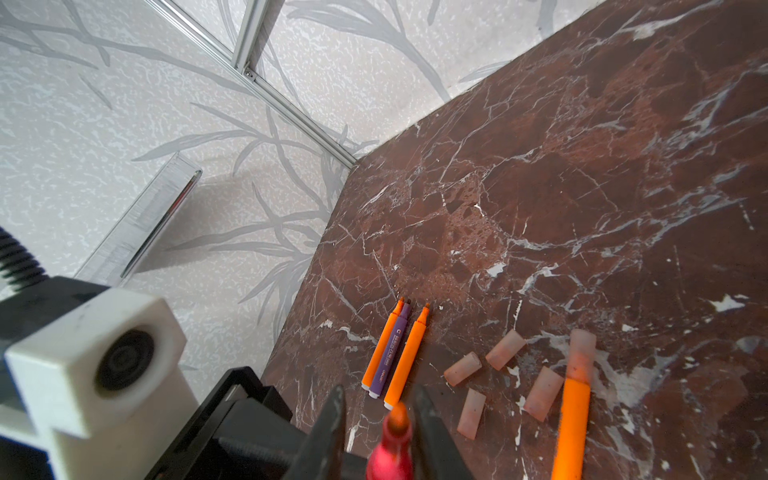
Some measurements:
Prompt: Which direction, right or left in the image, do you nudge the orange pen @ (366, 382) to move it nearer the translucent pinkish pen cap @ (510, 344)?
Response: right

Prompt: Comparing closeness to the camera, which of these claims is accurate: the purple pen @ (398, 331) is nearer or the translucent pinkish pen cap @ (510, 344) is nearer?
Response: the translucent pinkish pen cap is nearer

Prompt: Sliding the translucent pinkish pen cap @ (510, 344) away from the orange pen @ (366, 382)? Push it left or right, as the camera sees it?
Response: right

